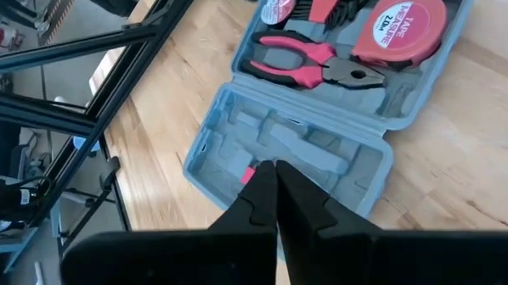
Please report the distance between the lens and the tool case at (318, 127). Answer: 24.0 cm.
how far to strafe and how far to raise or lower to aim at the round red tape measure at (403, 30) Answer: Right 10.6 cm and up 5.6 cm.
Tell me how much farther the gripper must advance to line up with the round red tape measure at (403, 30). Answer: 12.9 cm.
Should the TCP slide left or right to align with the tool case? Answer: Right.
